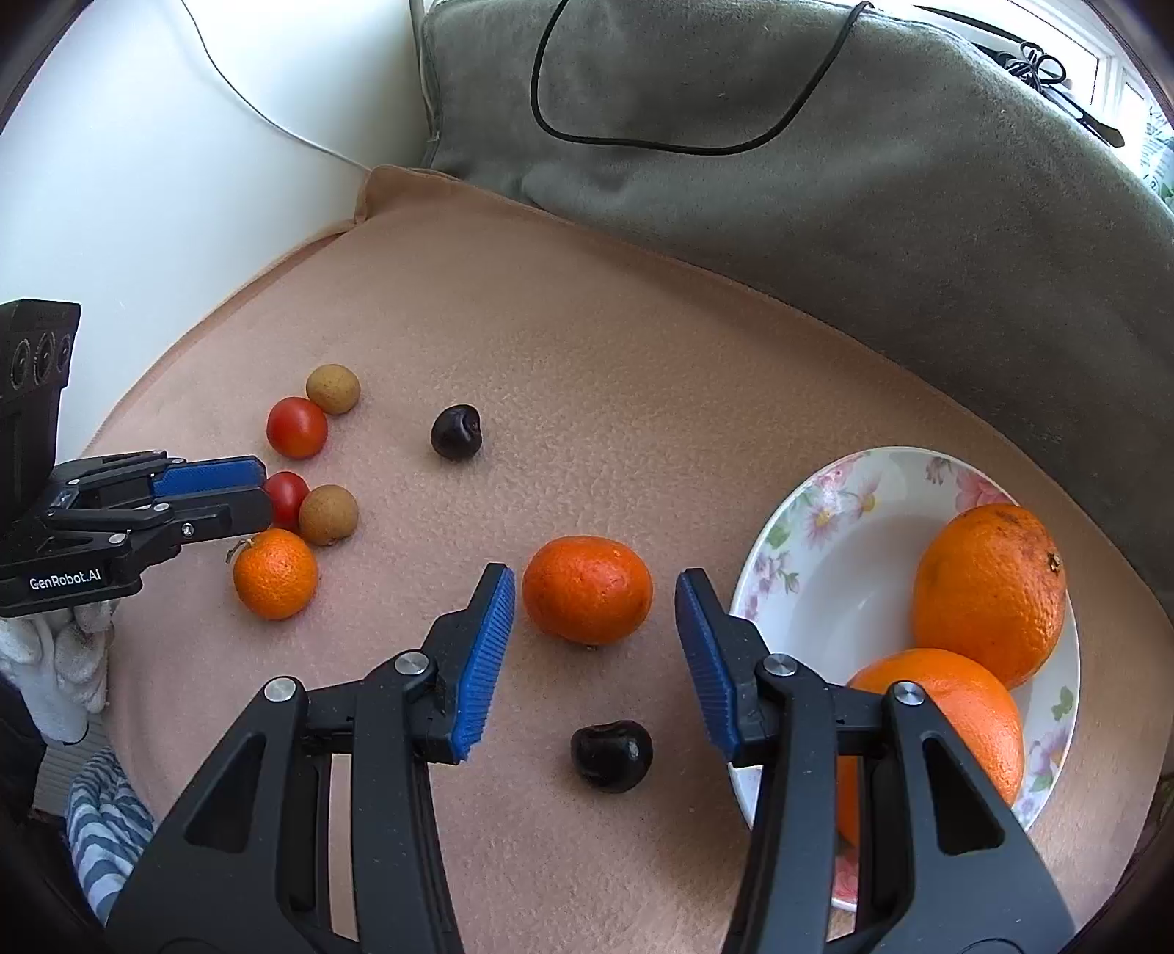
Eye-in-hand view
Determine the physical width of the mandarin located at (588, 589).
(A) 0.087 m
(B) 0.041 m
B
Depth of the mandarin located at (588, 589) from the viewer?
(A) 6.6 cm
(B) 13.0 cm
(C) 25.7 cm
B
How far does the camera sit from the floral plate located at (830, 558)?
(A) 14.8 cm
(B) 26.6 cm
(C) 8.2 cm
A
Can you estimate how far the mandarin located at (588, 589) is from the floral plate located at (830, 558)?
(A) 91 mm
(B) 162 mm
A
